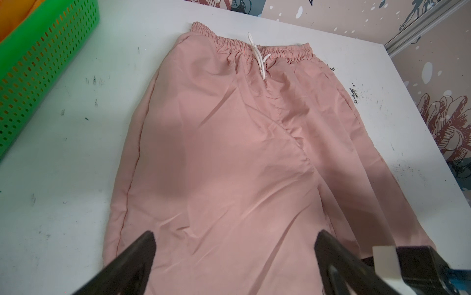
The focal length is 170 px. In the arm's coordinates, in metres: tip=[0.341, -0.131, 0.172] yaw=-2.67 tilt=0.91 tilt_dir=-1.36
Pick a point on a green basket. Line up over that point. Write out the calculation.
Green basket: at (38, 64)
Spot straight below the gripper: (197, 228)
Error right in the image ~ -0.202 m
Error up in the image ~ 0.166 m
Image right, in the arm's axes = (cos(yaw), sin(yaw)) = (cos(-2.67), sin(-2.67)) = (-0.891, -0.454)
Image up, in the arm's axes = (-sin(yaw), cos(yaw)) = (0.454, -0.891)
Move = error right * image right + error up * image up = -0.202 * (-0.891, -0.454) + 0.166 * (0.454, -0.891) = (0.255, -0.056) m
New position = tip + move = (0.341, -0.131) + (0.255, -0.056) = (0.596, -0.187) m
Distance to move = sqrt(0.255**2 + (-0.056)**2) = 0.261 m
Lined up to begin with (within 0.02 m)? 0.261 >= 0.02, so no
